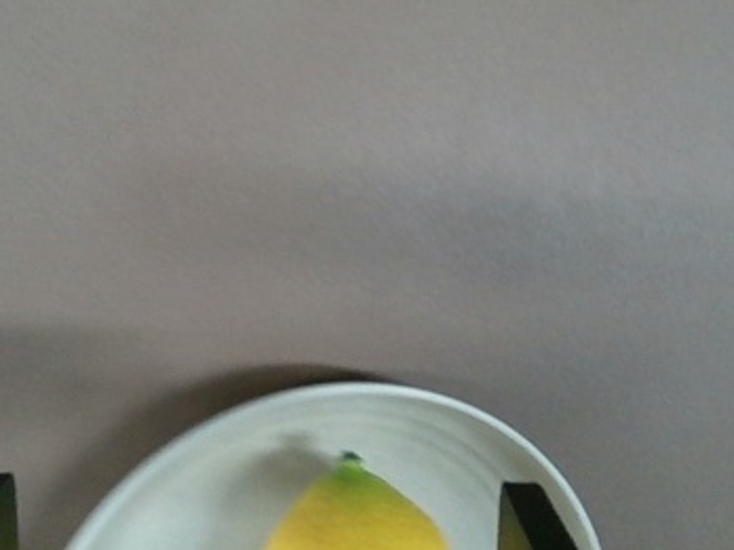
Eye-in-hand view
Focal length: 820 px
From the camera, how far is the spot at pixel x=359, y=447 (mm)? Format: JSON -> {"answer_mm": 282}
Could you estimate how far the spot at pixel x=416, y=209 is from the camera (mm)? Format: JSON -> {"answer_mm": 285}
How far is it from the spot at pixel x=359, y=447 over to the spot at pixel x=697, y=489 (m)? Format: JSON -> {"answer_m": 0.144}
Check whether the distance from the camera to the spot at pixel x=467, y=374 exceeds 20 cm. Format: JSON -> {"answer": true}
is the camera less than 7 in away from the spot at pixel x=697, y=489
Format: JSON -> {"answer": false}
